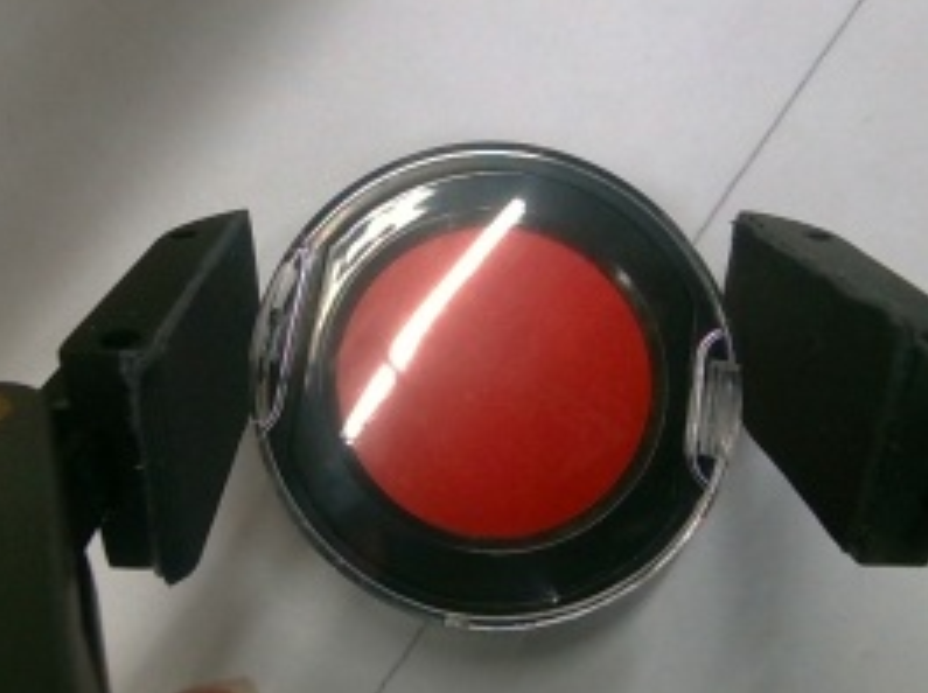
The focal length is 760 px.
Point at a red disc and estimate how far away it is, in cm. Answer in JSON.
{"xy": [495, 369], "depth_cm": 8.9}
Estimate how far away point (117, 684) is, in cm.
10.1
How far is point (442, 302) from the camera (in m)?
0.09
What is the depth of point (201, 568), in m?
0.10
